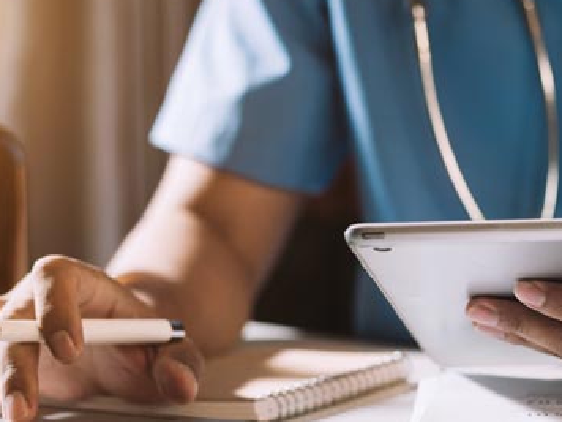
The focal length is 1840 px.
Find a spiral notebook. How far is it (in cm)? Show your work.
Location: (278, 381)
Endpoints: (79, 406), (408, 362)
Span in pixels = √((408 - 79)² + (406 - 362)²) = 332 px
Physical span ≈ 17.6 cm
Distance from the camera = focal length · physical span / span in pixels = 1840 · 17.6 / 332 = 97.5 cm
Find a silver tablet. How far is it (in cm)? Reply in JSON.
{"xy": [504, 261], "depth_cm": 79.2}
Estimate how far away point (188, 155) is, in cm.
123.2
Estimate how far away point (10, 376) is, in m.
0.853
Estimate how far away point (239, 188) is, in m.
1.241
